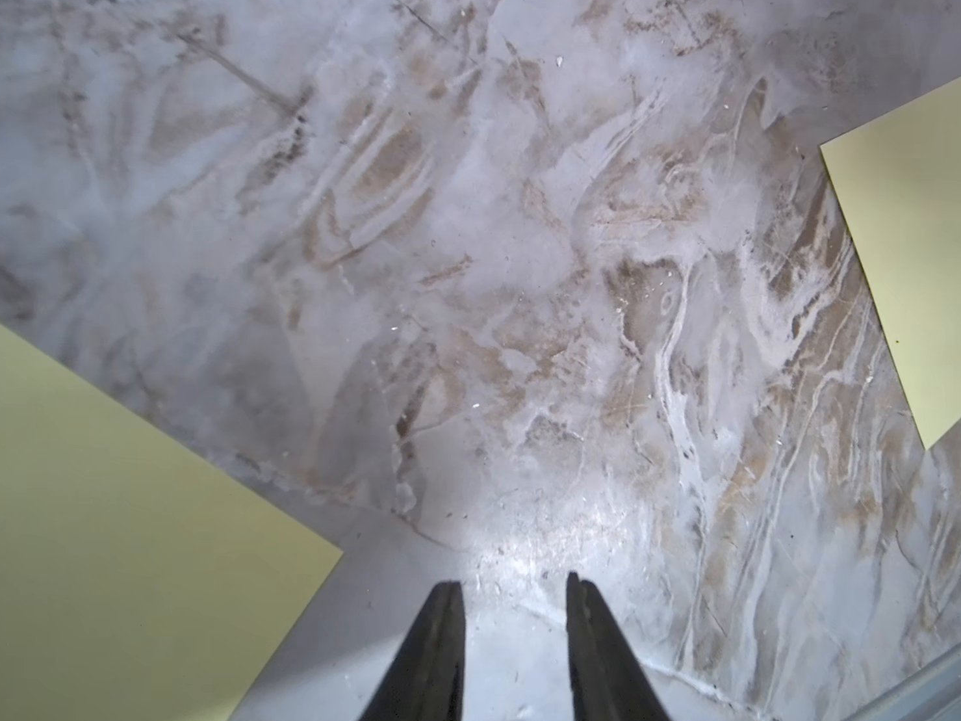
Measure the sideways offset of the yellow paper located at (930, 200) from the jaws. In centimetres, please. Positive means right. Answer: 21.0
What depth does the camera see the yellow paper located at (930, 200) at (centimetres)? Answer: 22.2
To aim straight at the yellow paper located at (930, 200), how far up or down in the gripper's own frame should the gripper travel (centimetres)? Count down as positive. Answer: -5.1
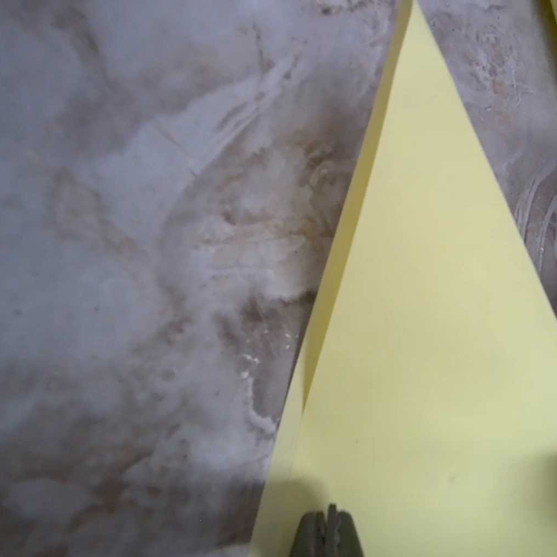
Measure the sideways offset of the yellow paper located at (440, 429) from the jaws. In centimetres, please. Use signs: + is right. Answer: 3.4
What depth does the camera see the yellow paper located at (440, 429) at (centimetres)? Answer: 11.0
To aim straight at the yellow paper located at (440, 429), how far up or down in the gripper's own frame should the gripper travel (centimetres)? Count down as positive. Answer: -1.1
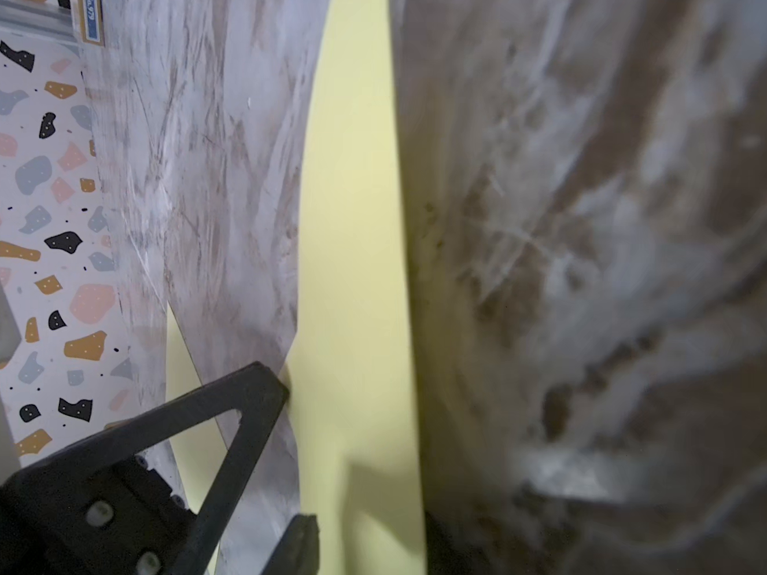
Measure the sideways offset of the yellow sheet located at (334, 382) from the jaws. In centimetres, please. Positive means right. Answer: -1.0
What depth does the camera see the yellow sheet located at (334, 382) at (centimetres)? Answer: 11.6
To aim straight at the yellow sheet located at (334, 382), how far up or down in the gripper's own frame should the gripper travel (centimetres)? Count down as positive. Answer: -1.8
